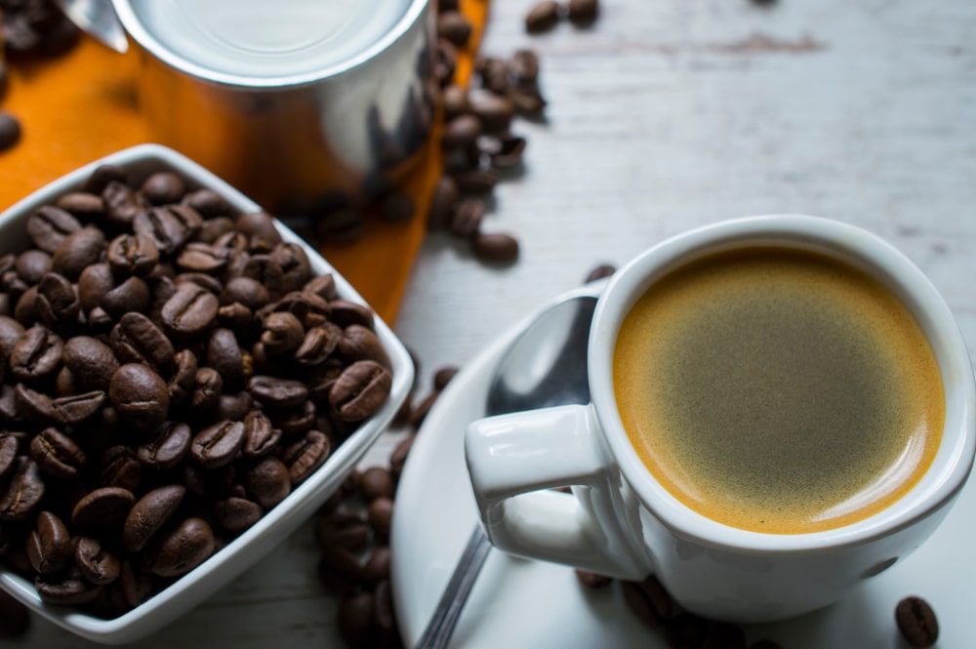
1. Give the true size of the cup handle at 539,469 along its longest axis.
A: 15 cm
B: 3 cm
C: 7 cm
B
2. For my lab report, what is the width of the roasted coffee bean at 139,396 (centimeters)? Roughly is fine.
1 cm
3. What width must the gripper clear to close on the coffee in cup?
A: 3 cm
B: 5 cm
B
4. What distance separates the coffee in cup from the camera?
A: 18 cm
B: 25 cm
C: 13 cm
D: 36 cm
B
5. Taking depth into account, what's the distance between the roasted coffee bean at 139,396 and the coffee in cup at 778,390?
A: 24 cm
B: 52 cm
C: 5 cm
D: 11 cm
D
